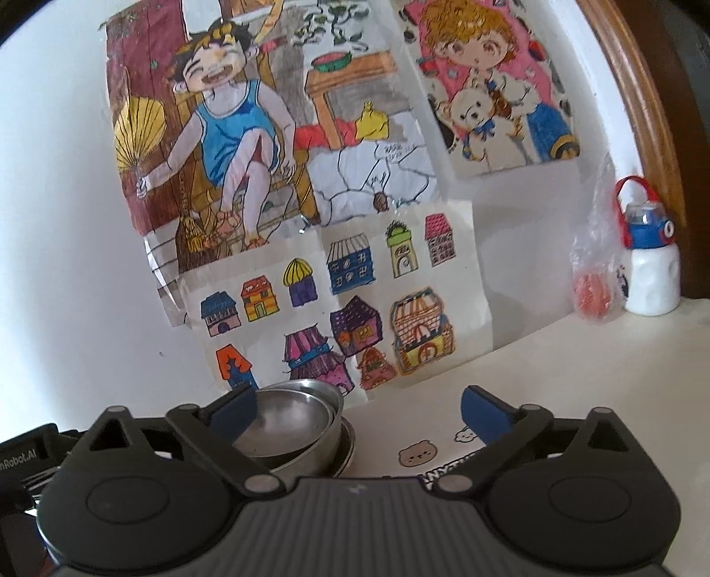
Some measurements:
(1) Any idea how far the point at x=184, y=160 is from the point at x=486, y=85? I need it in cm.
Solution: 40.8 centimeters
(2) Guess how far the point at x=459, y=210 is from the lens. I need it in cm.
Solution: 38.2 centimeters
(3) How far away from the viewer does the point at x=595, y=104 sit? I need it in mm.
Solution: 379 millimeters
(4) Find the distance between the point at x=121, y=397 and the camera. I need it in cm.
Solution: 37.9 centimeters
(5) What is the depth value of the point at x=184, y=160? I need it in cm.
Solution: 32.0 centimeters
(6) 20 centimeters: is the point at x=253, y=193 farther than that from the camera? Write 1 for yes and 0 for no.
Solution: 1
